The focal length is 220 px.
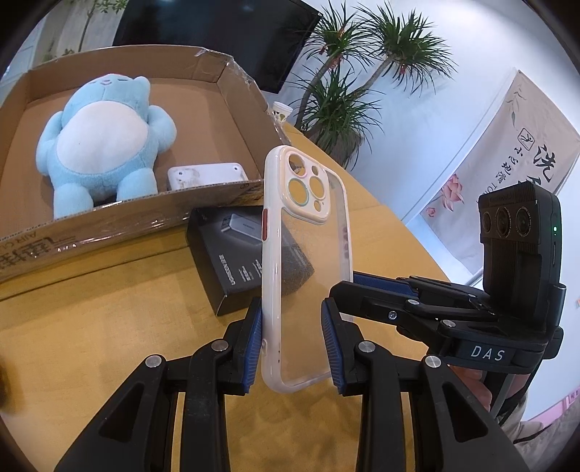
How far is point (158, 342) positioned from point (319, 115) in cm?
147.7

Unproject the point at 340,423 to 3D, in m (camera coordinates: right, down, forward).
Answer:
(0.050, 0.179, 0.167)

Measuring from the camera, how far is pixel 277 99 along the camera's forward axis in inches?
54.26

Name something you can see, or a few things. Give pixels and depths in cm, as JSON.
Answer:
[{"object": "carton", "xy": [232, 269], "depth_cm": 18.6}, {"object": "table", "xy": [109, 309], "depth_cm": 14.2}, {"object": "case", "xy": [309, 276], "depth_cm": 12.8}, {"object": "box", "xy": [232, 105], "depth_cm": 35.5}]

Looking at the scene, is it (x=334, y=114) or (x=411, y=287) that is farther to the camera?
(x=334, y=114)

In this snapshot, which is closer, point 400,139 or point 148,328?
point 148,328

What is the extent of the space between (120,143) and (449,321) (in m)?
0.27

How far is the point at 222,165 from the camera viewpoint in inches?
10.60

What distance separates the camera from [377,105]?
144.2 centimetres

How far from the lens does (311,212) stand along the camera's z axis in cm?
13.3

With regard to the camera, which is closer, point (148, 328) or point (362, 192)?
point (148, 328)

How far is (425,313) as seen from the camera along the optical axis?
0.306ft

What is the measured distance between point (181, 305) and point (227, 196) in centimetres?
11.8

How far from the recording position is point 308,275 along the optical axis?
0.13m

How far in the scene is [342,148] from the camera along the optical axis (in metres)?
1.48

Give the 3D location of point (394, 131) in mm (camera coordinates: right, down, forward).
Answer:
(818, -888, 1462)

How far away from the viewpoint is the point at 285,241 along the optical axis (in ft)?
0.39

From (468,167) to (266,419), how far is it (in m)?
1.86
